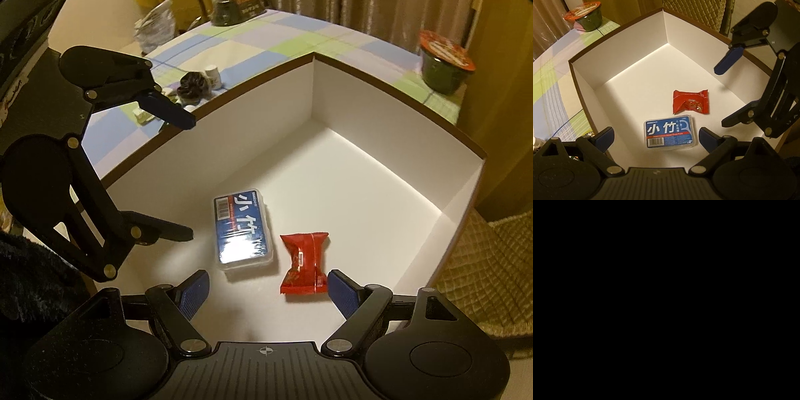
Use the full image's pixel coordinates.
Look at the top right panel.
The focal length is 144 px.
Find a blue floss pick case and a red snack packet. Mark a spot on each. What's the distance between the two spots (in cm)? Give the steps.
Blue floss pick case: at (670, 135), depth ≈ 22.9 cm
Red snack packet: at (691, 102), depth ≈ 25.8 cm
Difference in the image plane ≈ 6.6 cm
Depth difference = 25.8 − 22.9 = 2.9 cm
Distance = √(difference in the image plane² + depth difference²) = √(6.6² + 2.9²) = 7.2 cm
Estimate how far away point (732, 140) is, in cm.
8.7
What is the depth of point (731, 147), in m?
0.08
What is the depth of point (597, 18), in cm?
47.2
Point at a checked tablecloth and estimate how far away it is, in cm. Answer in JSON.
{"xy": [540, 86], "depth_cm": 39.6}
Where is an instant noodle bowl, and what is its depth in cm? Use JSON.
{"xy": [587, 16], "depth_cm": 43.1}
